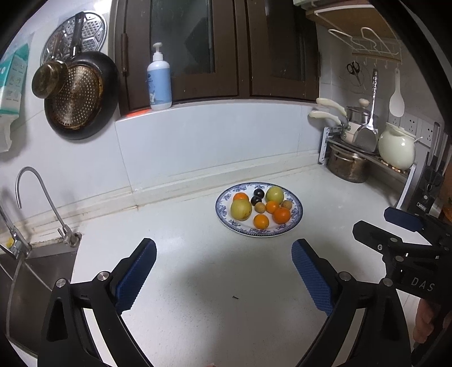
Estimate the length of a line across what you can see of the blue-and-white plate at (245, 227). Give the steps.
True size: about 21.5 cm
Edge pixels: (215, 209), (302, 209)
Size in the image = 302 - 215 = 87 px
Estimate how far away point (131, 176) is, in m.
0.423
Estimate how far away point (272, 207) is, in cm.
39.5
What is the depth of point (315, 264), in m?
0.078
